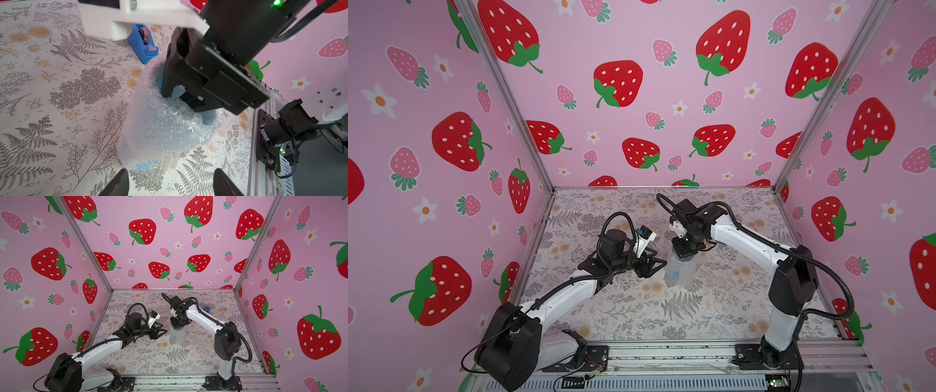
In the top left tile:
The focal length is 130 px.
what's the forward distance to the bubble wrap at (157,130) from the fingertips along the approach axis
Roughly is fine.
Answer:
4 centimetres
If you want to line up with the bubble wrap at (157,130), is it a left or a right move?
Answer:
Left
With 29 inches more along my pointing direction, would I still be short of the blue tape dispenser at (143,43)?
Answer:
No
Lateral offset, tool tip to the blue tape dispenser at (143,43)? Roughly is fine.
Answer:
Left by 8 centimetres
